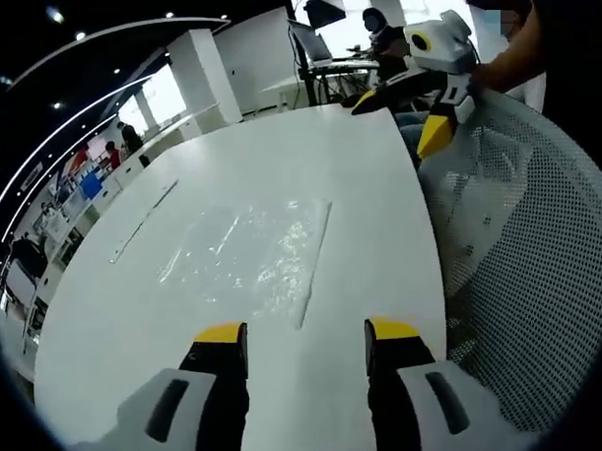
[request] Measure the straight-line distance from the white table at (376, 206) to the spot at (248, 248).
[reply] 17.2 cm
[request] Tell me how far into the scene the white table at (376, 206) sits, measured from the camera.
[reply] 25.4 cm
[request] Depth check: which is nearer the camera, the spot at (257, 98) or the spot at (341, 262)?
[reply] The spot at (341, 262)
